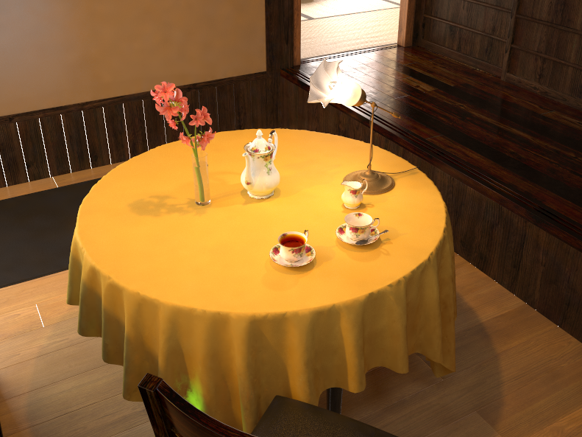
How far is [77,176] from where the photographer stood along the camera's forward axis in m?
4.05

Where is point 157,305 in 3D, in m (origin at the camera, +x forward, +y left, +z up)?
(1.87, 0.38, -0.25)

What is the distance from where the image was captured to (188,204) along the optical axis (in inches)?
91.8

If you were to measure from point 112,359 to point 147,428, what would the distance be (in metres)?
0.40

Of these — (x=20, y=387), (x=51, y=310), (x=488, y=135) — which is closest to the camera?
(x=20, y=387)

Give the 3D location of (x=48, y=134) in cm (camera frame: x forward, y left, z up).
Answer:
(391, 146, 51)

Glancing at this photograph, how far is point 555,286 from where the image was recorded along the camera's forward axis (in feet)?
9.10

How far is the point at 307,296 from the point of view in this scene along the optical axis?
6.15 feet

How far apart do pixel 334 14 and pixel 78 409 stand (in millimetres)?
4450

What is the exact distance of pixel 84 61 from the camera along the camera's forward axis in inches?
151

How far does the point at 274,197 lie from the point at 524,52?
8.17 feet

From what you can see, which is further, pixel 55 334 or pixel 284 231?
pixel 55 334

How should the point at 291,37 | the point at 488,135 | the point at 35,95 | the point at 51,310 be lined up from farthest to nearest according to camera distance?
the point at 291,37 → the point at 35,95 → the point at 488,135 → the point at 51,310

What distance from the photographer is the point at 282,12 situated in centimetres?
431

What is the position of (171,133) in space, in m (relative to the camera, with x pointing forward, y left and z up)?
(4.31, 0.80, 0.56)

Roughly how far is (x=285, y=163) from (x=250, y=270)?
0.75 metres

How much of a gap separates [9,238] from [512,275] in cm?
253

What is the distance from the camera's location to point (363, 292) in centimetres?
189

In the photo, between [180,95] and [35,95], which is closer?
[180,95]

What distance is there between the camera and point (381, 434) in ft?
5.70

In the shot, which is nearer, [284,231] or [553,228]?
[284,231]

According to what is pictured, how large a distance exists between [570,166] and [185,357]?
218 centimetres

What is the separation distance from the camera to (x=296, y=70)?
14.7 feet
